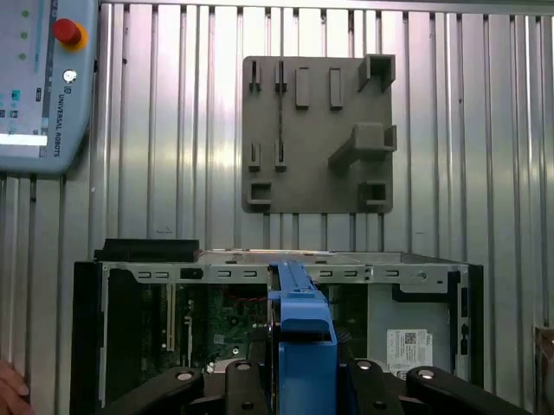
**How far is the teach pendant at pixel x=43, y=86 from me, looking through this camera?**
43.8 centimeters, roughly.

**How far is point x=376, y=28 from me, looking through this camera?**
49.7 centimeters, roughly.

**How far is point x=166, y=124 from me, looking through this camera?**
47.6 centimeters, roughly.

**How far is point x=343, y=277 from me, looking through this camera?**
30.2 centimeters, roughly.

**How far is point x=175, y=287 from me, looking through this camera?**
44.0 centimeters, roughly.

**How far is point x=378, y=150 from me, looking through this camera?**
33.7 centimeters, roughly.

